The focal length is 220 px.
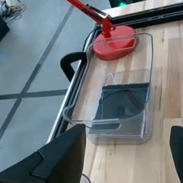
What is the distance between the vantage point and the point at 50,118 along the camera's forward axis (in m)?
1.933

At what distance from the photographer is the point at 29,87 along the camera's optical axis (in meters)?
2.407

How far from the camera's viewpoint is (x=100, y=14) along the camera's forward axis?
2.273ft

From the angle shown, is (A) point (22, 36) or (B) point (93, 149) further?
(A) point (22, 36)

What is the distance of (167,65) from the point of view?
22.53 inches

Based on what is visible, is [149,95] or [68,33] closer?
[149,95]

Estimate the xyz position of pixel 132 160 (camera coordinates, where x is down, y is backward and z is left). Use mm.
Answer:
(137, -430, -81)

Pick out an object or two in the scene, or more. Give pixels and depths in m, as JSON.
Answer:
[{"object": "black jewel case", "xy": [121, 102], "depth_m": 0.527}]

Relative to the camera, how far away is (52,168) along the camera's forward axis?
0.064 meters

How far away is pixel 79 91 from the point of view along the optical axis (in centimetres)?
63.3

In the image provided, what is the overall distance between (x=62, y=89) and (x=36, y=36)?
1.455m

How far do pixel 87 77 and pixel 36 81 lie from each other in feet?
6.109

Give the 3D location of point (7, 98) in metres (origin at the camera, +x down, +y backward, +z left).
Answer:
(0.078, -2.419, 0.876)

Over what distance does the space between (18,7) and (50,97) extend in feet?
9.287

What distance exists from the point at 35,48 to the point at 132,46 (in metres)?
2.528

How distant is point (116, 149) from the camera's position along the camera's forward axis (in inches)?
18.17

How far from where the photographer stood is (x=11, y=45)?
11.039 ft

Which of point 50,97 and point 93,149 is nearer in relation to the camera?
point 93,149
